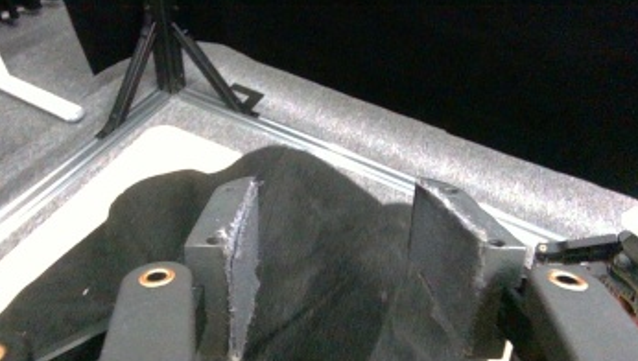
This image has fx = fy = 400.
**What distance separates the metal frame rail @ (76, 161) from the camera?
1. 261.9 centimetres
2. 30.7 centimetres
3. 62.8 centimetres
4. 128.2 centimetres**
4

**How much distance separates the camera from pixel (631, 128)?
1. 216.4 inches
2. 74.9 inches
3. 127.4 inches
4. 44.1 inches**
4

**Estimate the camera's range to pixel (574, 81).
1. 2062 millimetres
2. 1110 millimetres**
2

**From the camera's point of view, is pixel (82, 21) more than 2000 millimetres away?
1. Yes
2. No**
2

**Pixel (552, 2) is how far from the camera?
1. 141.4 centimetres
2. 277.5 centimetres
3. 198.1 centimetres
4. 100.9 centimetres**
4

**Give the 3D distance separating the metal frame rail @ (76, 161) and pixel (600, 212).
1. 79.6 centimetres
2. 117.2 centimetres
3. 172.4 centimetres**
3

